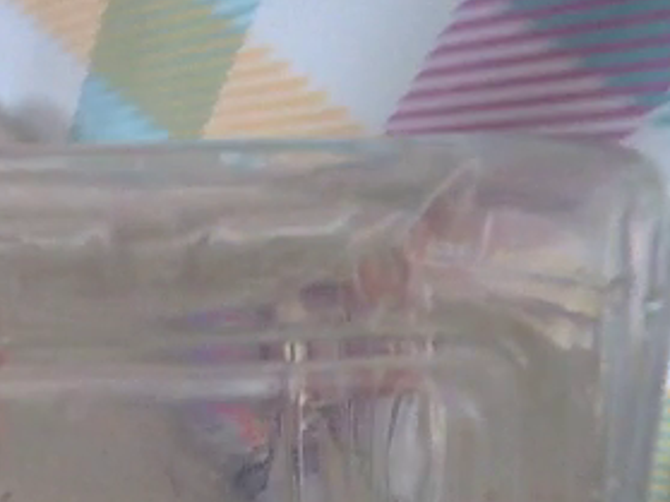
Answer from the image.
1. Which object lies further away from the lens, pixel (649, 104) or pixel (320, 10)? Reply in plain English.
Given pixel (649, 104) and pixel (320, 10), the farther one from the lens is pixel (320, 10).
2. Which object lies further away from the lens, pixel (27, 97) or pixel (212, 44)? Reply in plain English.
Given pixel (27, 97) and pixel (212, 44), the farther one from the lens is pixel (27, 97).
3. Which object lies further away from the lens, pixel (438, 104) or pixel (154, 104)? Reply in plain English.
Given pixel (438, 104) and pixel (154, 104), the farther one from the lens is pixel (154, 104).
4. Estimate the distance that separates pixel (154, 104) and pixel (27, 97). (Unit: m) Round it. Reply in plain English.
The direct distance between pixel (154, 104) and pixel (27, 97) works out to 0.11 m.
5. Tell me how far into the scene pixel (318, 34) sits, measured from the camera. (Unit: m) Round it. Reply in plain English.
Along the camera's viewing axis, pixel (318, 34) is 0.47 m out.
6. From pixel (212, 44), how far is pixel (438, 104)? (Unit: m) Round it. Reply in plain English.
The distance from pixel (212, 44) to pixel (438, 104) is 0.13 m.
